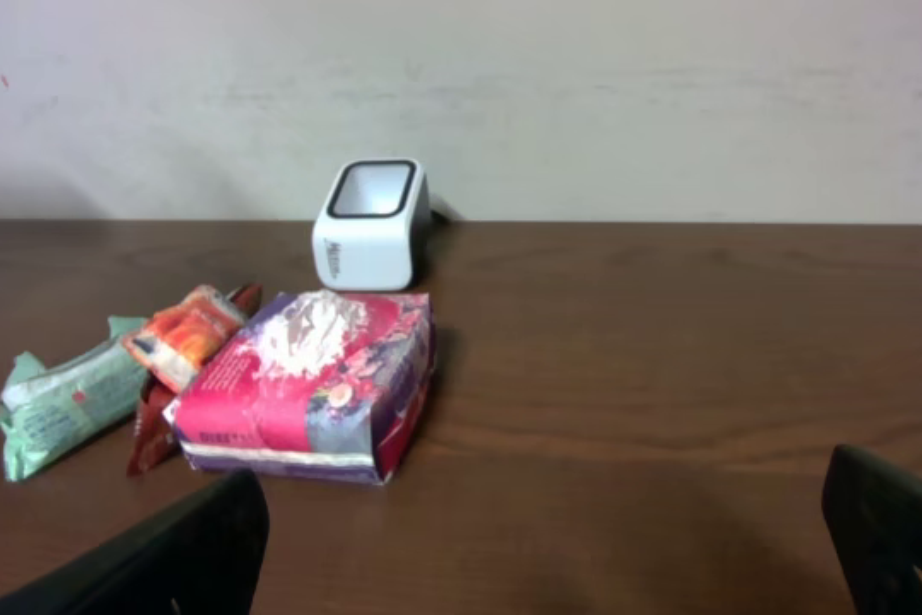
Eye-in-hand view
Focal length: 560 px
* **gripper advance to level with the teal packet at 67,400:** 20.4 cm.
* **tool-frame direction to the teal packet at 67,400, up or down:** Down.
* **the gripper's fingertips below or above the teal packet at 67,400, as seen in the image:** Below.
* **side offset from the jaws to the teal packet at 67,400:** Left 28.2 cm.
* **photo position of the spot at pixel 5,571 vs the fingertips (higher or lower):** Lower.
